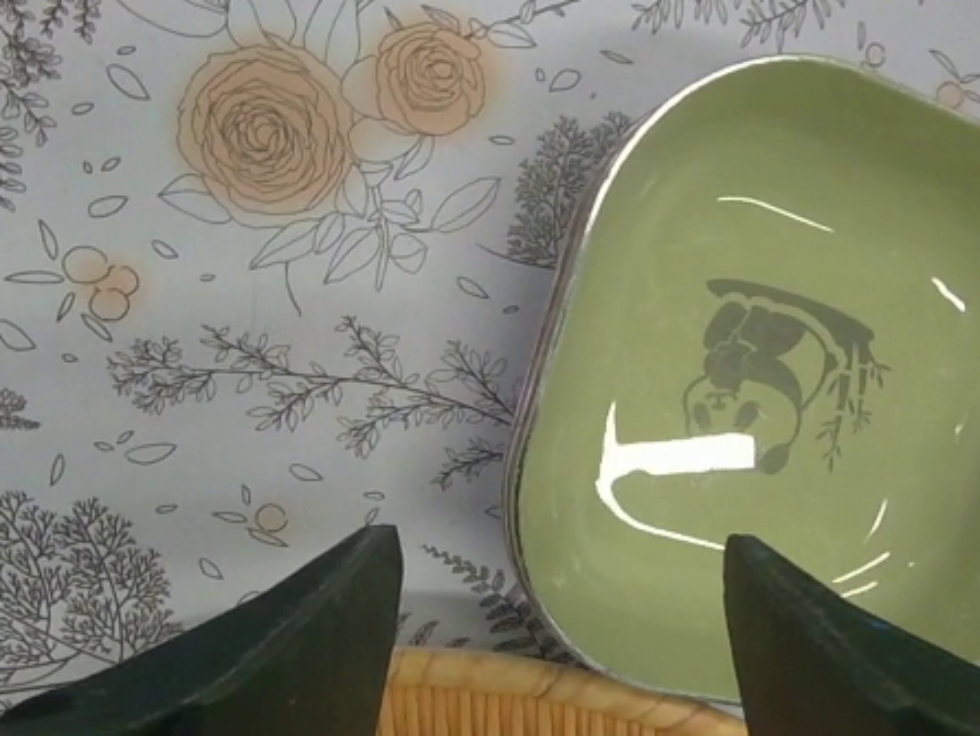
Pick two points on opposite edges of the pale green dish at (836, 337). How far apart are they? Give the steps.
True size ≈ 14.4 cm
Edge pixels: (707, 696), (917, 100)
Size in pixels = √((917 - 707)² + (696 - 100)²) = 632 px
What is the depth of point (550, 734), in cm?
22.0
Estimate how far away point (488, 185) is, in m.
0.216
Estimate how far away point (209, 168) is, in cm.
19.9
